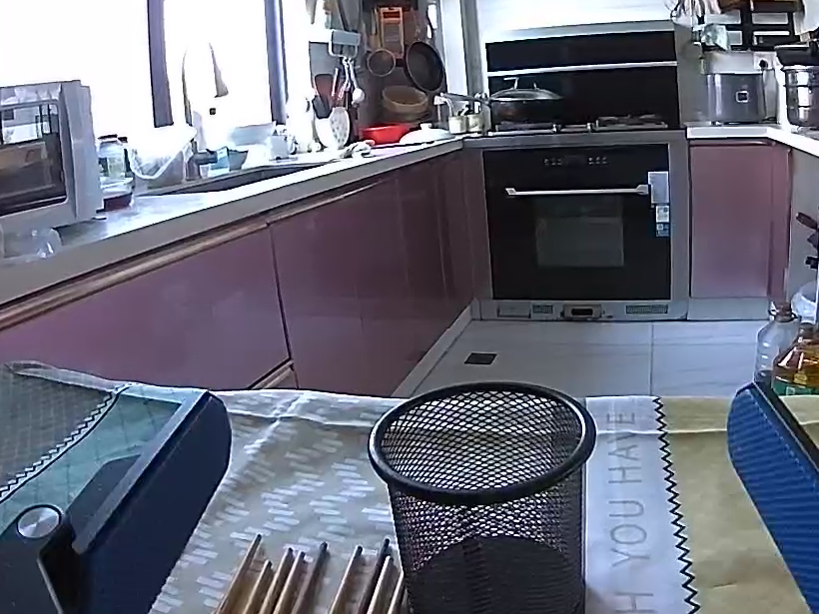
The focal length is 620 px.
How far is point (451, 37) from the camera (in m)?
2.915
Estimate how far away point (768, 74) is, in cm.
236.7
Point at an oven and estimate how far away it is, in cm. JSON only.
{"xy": [584, 212], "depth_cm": 243.8}
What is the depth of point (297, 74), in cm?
242.3
